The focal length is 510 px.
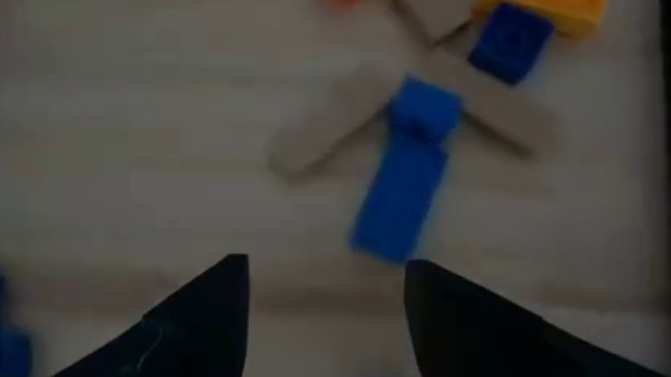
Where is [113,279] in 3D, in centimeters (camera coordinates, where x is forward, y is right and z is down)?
(28.4, -13.0, 5.3)

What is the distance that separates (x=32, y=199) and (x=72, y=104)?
0.064 metres

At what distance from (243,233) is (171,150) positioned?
67 millimetres

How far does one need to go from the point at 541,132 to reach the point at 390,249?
10.4cm

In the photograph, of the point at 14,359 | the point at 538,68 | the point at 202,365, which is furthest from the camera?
the point at 538,68

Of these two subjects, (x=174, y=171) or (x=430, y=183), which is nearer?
(x=430, y=183)

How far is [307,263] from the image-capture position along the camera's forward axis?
0.284m

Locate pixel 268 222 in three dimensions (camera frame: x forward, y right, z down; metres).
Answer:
(0.289, -0.039, 0.020)

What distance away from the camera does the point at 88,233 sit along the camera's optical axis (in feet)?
0.947

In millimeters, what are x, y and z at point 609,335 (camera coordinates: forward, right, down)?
(276, 140, 76)

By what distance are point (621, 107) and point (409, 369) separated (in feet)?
0.610

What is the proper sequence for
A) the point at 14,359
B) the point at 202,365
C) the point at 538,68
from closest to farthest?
the point at 202,365 < the point at 14,359 < the point at 538,68

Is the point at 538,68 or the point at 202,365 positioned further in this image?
the point at 538,68

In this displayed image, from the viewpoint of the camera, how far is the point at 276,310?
0.920 feet

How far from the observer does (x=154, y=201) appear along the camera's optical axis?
0.292m

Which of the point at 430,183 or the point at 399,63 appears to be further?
the point at 399,63

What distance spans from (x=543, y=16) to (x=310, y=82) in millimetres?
132

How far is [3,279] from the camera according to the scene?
0.931 feet

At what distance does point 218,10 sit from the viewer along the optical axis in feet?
1.021

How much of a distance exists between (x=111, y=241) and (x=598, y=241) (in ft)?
0.889

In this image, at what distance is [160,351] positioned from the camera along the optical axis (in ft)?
0.204

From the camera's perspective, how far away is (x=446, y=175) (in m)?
0.292

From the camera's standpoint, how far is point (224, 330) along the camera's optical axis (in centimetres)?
7.8
